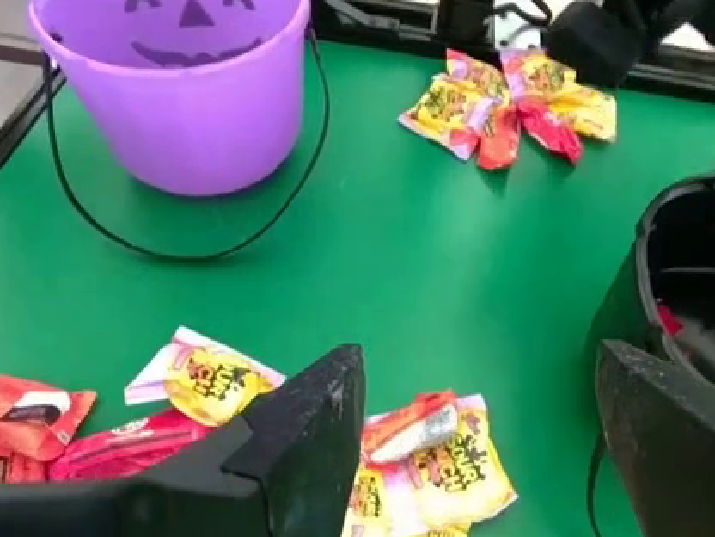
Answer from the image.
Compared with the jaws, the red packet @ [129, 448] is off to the left.
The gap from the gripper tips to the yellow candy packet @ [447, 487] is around 24.4 cm.
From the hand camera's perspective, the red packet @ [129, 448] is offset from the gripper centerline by 14.3 cm down.
